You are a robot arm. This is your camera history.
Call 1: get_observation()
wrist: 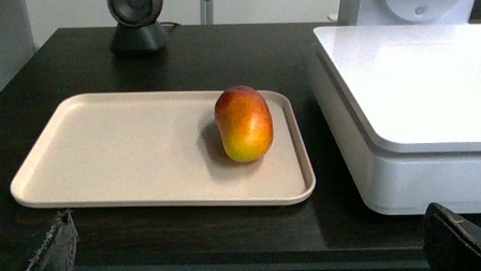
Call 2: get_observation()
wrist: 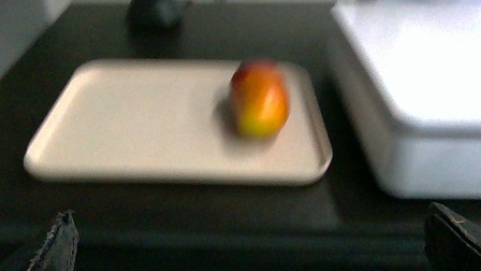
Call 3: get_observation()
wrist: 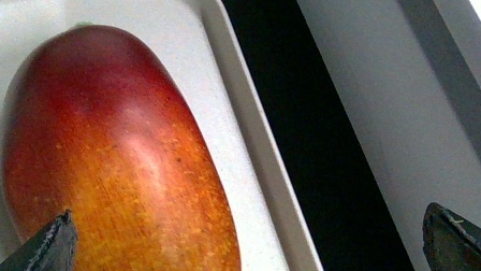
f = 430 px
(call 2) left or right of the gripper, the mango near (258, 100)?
With respect to the fingers, the mango near (258, 100) is located on the right.
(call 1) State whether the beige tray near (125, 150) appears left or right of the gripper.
Compared with the jaws, the beige tray near (125, 150) is off to the left.
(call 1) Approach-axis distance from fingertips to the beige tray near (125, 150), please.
The forward offset of the beige tray near (125, 150) from the gripper's fingertips along the gripper's axis is 33.3 centimetres.
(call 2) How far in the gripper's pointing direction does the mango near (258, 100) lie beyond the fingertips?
Along the tool axis, the mango near (258, 100) sits beyond the tool tip by 31.2 centimetres.
